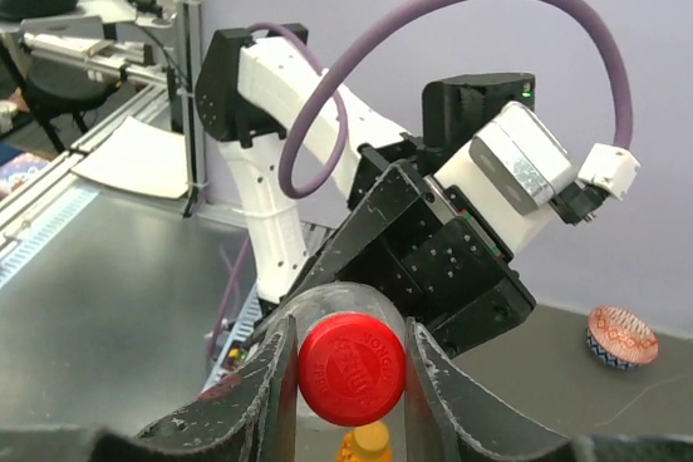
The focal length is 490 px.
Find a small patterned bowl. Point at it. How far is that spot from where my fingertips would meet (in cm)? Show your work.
Where the fingertips would meet: at (356, 334), depth ≈ 14.9 cm
Small patterned bowl: at (622, 339), depth ≈ 82.2 cm
Forward = object depth - fingertip depth = 82.2 - 14.9 = 67.3 cm
Right of the fingertips ≈ 43.0 cm
Down from the fingertips ≈ 10.1 cm
Straight-line distance = sqrt(forward^2 + right^2 + down^2) = sqrt(67.3^2 + 43.0^2 + 10.1^2) = 80.5 cm
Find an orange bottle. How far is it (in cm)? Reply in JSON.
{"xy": [370, 452], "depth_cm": 3.9}
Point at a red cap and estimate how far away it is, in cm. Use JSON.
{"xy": [350, 354], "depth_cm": 11.6}
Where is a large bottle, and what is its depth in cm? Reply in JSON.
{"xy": [350, 329], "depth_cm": 12.8}
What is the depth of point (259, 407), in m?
0.083
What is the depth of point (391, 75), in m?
0.725
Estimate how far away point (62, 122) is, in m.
1.612
